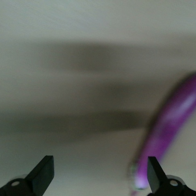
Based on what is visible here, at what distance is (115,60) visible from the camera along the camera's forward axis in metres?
0.204

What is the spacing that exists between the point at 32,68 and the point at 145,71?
0.145m

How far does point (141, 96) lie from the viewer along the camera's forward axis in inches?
9.05

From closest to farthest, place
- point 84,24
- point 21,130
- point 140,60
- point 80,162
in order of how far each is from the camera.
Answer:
point 84,24, point 140,60, point 21,130, point 80,162

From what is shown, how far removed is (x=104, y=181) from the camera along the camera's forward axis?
28.9 cm

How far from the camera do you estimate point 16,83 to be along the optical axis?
0.202m

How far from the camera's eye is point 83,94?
0.715ft

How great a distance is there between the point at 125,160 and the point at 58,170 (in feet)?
0.376

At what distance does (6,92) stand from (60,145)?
0.345ft

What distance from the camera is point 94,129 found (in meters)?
0.242

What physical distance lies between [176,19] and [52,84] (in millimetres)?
179

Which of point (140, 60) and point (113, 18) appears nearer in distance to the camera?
point (113, 18)

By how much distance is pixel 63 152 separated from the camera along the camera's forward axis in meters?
0.252

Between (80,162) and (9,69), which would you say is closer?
(9,69)

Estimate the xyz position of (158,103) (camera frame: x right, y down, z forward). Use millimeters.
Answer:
(94, 8, 237)

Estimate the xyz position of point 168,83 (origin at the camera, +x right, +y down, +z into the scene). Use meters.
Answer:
(0.105, -0.021, 0.227)

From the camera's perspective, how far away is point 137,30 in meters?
0.193

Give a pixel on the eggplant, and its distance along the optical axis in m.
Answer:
(175, 123), 0.223 m
